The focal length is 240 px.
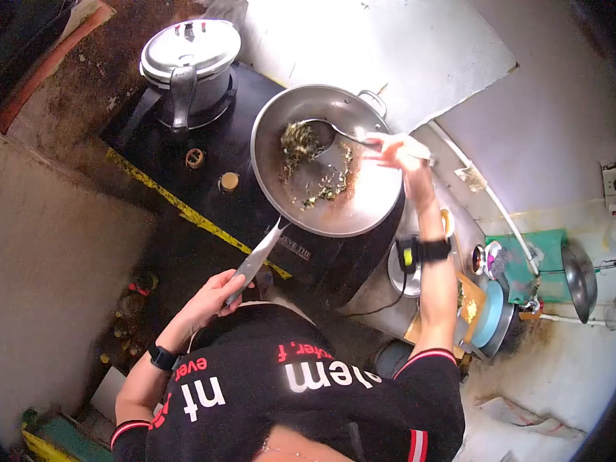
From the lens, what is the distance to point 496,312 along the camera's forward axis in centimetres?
86.9

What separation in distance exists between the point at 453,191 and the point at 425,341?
24.09 inches

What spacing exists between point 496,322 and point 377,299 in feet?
2.799

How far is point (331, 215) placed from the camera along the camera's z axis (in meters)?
0.546

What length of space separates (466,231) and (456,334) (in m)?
0.380

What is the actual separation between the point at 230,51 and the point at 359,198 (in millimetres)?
453

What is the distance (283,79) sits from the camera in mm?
619

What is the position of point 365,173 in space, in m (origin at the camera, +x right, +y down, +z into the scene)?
(0.149, -0.146, 0.583)

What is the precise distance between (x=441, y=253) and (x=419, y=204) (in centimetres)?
8.7

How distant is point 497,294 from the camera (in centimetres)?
87.8

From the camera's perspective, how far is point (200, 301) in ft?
1.090

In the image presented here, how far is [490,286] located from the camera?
35.16 inches

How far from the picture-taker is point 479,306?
27.83 inches

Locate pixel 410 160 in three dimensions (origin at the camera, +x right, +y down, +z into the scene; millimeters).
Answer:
(156, -106, 325)

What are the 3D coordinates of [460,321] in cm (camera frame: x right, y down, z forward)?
(55.9, 32.5, 68.5)

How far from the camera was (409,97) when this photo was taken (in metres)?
0.478

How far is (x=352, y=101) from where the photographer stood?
0.516m

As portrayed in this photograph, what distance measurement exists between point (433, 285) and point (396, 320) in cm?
33.3
